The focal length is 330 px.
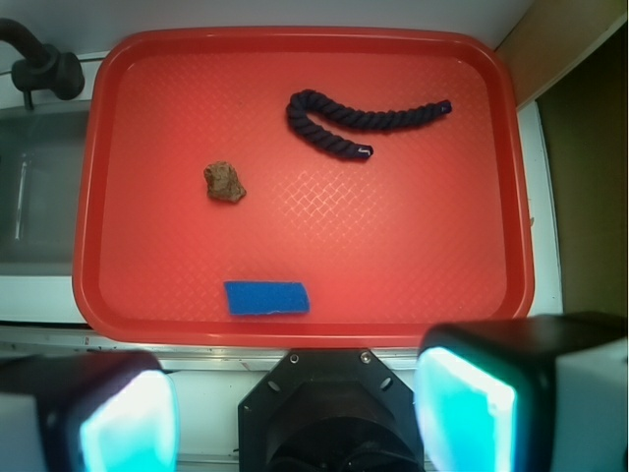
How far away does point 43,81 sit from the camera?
27.9 centimetres

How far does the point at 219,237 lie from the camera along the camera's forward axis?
29.1 centimetres

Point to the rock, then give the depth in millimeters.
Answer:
(224, 184), 267 millimeters

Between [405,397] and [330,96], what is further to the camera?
[330,96]

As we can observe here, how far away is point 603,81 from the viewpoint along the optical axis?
226 millimetres

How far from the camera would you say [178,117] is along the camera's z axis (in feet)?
0.990

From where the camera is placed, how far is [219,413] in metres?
0.277

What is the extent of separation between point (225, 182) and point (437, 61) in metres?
0.240

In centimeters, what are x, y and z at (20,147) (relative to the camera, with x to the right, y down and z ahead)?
(-27.9, -9.4, 30.0)

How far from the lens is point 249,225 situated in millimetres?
292

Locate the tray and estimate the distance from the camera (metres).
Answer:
(511, 196), 0.289 metres

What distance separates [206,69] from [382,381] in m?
0.324

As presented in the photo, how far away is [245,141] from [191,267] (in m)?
0.126

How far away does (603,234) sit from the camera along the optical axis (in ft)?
0.803

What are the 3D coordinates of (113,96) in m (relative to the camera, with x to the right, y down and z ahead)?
(-0.178, -0.138, 0.299)

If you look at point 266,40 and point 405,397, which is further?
point 266,40

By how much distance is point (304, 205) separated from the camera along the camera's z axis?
0.294m

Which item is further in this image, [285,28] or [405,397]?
[285,28]

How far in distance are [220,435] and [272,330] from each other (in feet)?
0.344
